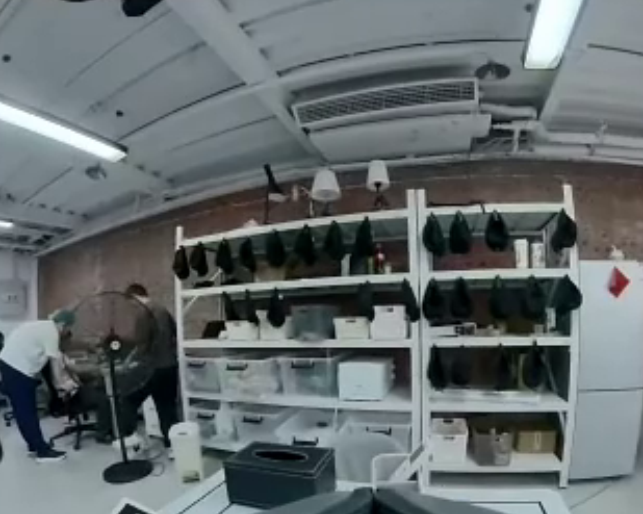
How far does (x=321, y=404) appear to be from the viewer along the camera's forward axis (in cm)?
211.4

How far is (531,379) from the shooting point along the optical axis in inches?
61.58

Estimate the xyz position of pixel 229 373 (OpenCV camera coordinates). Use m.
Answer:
(-0.739, 0.878, 2.337)

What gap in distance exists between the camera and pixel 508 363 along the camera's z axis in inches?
64.85

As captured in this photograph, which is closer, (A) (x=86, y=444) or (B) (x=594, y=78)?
(B) (x=594, y=78)

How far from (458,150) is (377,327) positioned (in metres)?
1.745

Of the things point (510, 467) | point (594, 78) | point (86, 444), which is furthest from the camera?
point (86, 444)

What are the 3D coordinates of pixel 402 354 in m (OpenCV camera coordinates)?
(0.669, 0.799, 2.461)

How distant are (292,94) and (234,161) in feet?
4.473

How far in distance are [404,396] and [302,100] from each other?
246.8 centimetres

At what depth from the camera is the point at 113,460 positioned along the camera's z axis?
236.0cm

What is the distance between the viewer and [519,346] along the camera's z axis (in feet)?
5.889

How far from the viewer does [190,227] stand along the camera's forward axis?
3.852 m

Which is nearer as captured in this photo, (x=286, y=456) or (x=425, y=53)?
(x=286, y=456)

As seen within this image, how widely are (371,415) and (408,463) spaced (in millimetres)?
1626

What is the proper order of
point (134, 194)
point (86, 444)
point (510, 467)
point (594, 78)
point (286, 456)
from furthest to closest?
point (134, 194) → point (86, 444) → point (594, 78) → point (510, 467) → point (286, 456)

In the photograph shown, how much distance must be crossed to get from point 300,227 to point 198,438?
1803 millimetres

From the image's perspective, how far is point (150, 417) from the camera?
2.999 m

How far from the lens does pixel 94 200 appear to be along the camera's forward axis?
428.2cm

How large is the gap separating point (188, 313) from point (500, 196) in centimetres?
331.4

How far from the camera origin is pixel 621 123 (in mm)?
2139

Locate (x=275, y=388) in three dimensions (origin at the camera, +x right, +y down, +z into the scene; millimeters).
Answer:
(-383, 1006, 2329)

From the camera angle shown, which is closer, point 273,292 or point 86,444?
point 273,292
